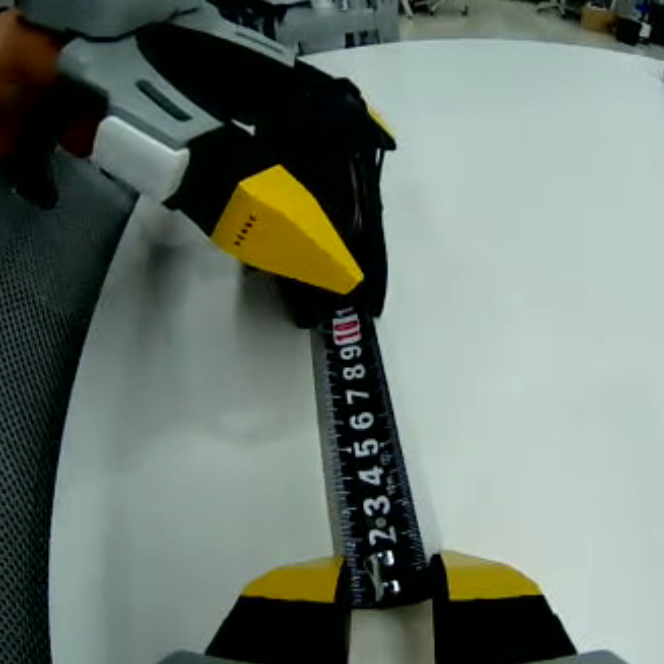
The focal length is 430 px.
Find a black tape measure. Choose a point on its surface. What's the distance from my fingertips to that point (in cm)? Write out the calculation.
Where the fingertips would meet: pixel (390, 551), depth ≈ 12.5 cm
Black tape measure: pixel (368, 486), depth ≈ 12.8 cm
Forward = object depth − fingertip depth = 12.8 − 12.5 = 0.3 cm
Right of the fingertips ≈ -0.7 cm
Down from the fingertips ≈ -2.1 cm
Straight-line distance = √(forward² + right² + down²) = √(0.3² + (-0.7)² + (-2.1)²) = 2.2 cm
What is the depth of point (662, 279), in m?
0.185
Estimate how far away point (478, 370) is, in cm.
16.4
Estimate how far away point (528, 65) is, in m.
0.364
